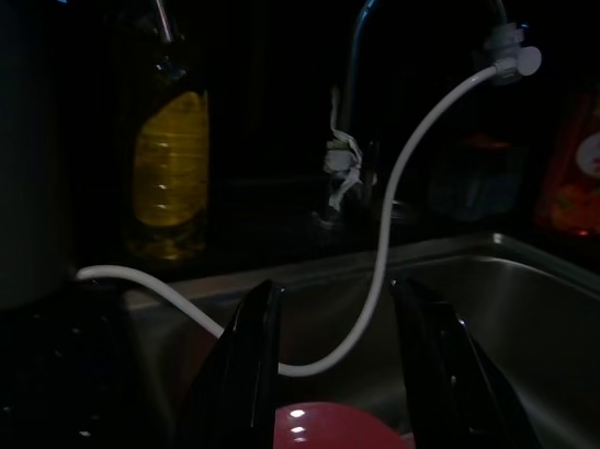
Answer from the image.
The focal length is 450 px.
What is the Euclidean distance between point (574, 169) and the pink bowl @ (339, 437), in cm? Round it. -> ~44cm
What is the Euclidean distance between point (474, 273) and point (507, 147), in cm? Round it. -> ~17cm
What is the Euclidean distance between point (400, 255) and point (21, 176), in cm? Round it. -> ~40cm
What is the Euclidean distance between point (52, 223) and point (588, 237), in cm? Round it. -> ~64cm
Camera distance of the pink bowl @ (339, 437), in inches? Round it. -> Around 17in.
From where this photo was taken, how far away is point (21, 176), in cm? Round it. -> Point (21, 176) sits about 30cm away.
